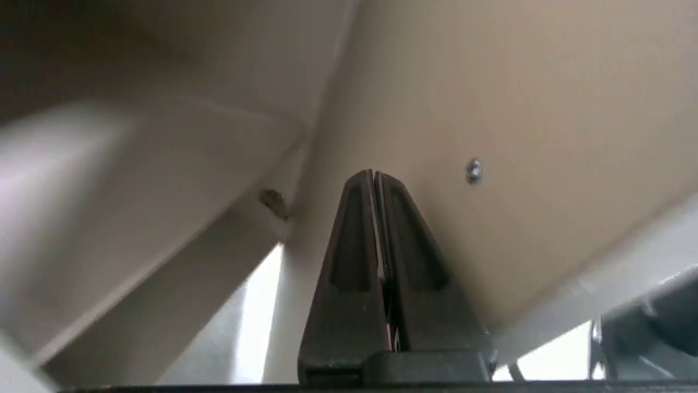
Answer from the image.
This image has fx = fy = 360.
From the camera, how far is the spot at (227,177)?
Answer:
~41.9cm
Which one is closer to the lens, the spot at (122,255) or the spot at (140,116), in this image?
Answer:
The spot at (122,255)
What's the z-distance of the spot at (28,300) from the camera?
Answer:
~27.6cm
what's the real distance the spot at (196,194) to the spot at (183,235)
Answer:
~5.5cm
